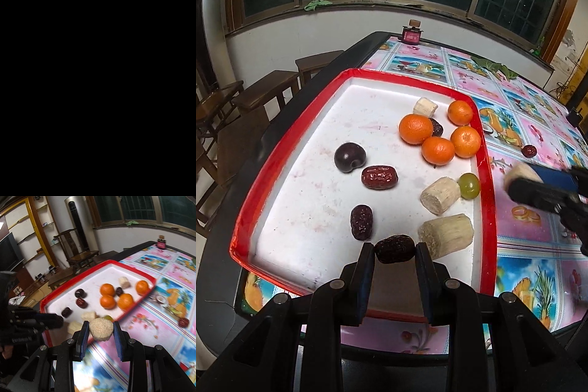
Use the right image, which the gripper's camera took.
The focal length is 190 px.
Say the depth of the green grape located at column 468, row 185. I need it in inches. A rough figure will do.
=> Maybe 7 in.
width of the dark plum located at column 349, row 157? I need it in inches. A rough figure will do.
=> Maybe 1 in.
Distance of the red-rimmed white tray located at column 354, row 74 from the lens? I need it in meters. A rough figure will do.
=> It's 0.25 m away.
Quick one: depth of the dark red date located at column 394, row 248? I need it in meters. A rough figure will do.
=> I'd estimate 0.12 m.
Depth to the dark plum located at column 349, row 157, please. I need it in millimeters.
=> It's 163 mm away.
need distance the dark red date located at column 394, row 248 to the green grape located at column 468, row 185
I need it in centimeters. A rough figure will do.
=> That's roughly 10 cm.
